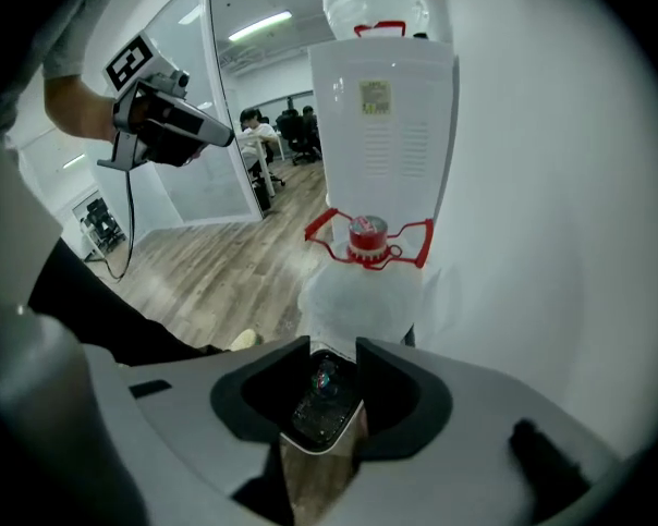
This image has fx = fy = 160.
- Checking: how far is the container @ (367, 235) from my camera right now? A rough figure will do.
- Approximately 24cm.
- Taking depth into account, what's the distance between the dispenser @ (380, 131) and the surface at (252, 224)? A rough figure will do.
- Approximately 142cm.
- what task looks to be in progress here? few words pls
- gripping a phone-like object
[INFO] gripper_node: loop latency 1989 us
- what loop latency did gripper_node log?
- 1989 us
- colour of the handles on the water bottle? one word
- Red
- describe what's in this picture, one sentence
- A fisheye wrist view of a gripper with black jaws around a dark, phone-like object, with large clear water bottles, a white appliance, a person holding another gripper device, and an office with a wood-look floor behind.
